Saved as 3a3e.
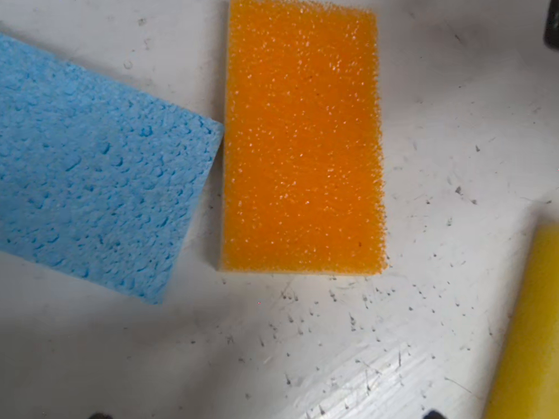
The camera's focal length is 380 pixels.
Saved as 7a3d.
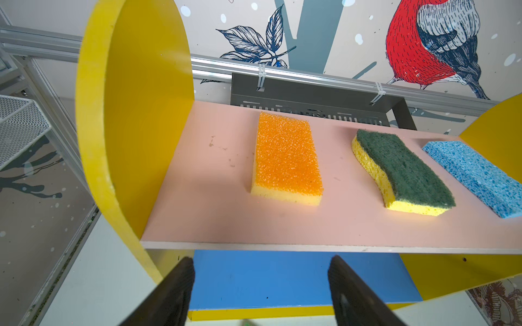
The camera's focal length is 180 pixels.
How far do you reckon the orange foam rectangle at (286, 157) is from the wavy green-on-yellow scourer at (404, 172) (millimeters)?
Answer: 137 mm.
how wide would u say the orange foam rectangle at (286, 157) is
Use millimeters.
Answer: 68 mm.
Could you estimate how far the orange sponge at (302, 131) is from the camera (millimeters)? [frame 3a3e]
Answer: 165 mm.
